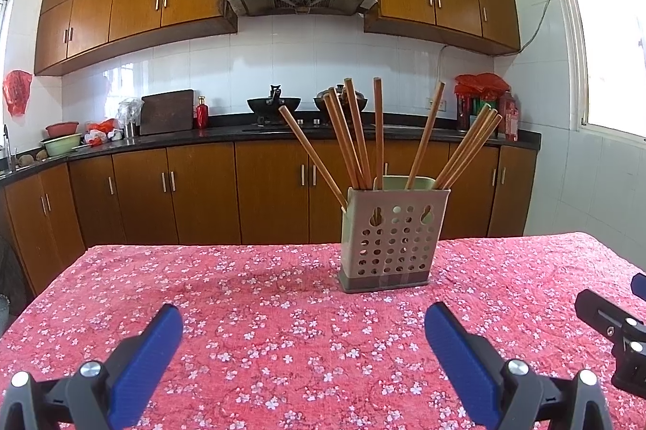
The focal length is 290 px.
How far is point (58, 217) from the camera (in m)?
1.323
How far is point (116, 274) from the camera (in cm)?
39.8
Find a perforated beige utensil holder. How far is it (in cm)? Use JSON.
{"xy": [390, 227], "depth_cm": 34.8}
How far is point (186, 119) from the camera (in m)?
1.809
